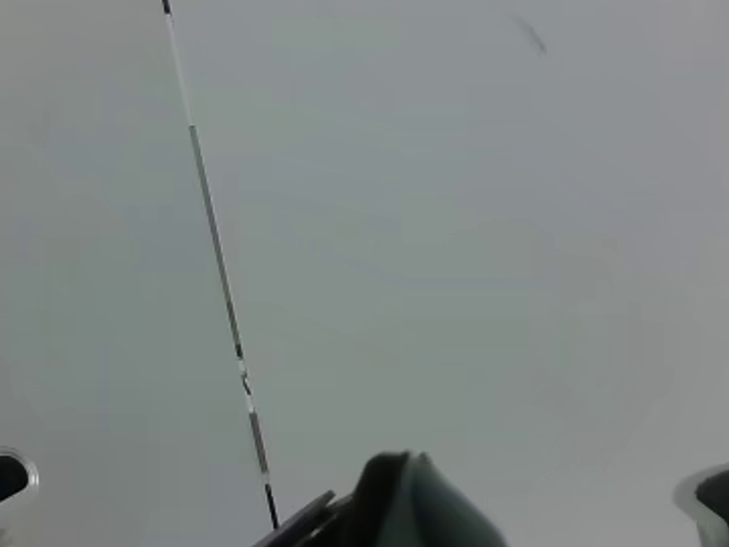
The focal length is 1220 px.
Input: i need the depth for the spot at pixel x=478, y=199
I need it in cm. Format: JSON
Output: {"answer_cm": 82.3}
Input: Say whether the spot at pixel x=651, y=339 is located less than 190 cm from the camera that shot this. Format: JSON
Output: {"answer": true}
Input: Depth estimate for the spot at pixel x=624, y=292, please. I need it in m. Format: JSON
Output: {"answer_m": 0.845}
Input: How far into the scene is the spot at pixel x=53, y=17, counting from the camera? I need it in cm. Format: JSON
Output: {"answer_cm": 75.9}
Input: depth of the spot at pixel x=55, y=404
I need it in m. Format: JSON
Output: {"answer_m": 0.782}
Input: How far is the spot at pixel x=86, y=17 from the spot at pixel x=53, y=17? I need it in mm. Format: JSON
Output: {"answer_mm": 20}
